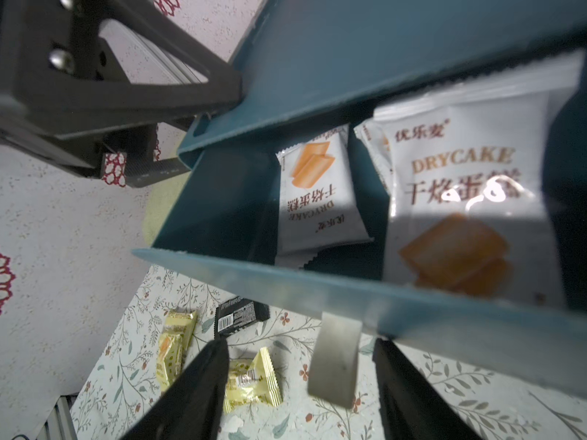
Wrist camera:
In camera coordinates, point (x=14, y=339) has a depth of 0.49 m.
From the viewpoint of this photo, point (x=256, y=19) is 0.15 m away.
The estimated distance from point (x=14, y=339) to point (x=326, y=63) is 0.73 m.
Comparing how far point (x=136, y=375) and point (x=347, y=194) are from the camera, the farther is point (x=136, y=375).
In this image, the depth of point (x=300, y=70) is roughly 0.11 m.
Looking through the camera, point (x=63, y=82) is about 0.09 m away.
